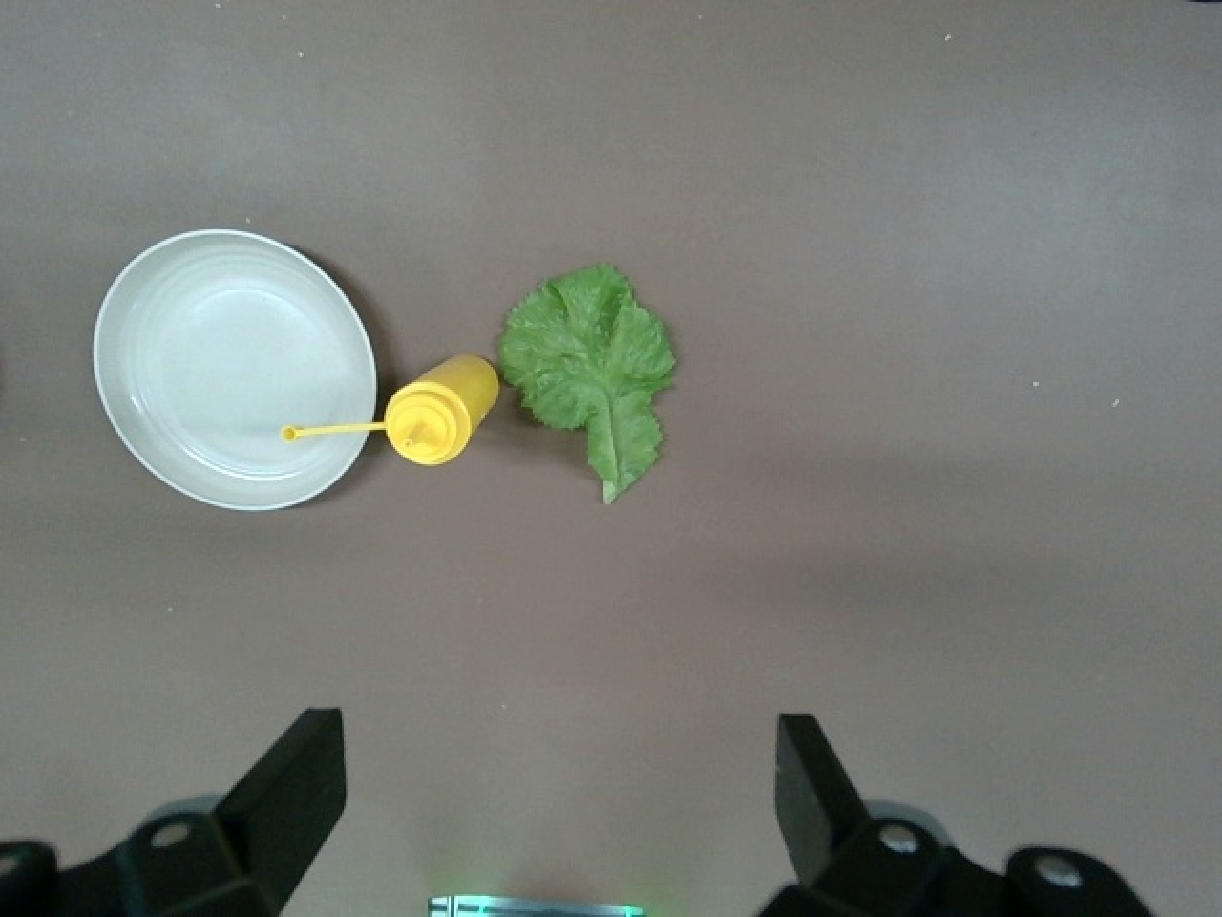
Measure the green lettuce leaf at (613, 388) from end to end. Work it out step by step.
Physical size ~ 14.3 cm
Endpoints: (533, 290), (660, 444)
Size in pixels = sqrt((660 - 533)**2 + (444 - 290)**2) = 200 px
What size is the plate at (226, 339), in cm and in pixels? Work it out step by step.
Physical size ~ 19.4 cm
Endpoints: (96, 369), (375, 369)
Size in pixels = 375 - 96 = 279 px
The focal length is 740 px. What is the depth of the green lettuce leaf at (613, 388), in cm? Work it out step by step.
Depth = focal length * physical size / size in pixels = 740 * 14.3 / 200 = 52.9 cm
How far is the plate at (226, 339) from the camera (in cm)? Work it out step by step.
Depth = focal length * physical size / size in pixels = 740 * 19.4 / 279 = 51.5 cm
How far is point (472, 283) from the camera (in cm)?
52.8
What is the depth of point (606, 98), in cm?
49.8
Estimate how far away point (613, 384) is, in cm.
53.2
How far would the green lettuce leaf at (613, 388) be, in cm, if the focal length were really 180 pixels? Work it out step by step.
Depth = focal length * physical size / size in pixels = 180 * 14.3 / 200 = 12.9 cm
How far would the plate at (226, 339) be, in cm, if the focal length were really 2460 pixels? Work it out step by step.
Depth = focal length * physical size / size in pixels = 2460 * 19.4 / 279 = 171.1 cm
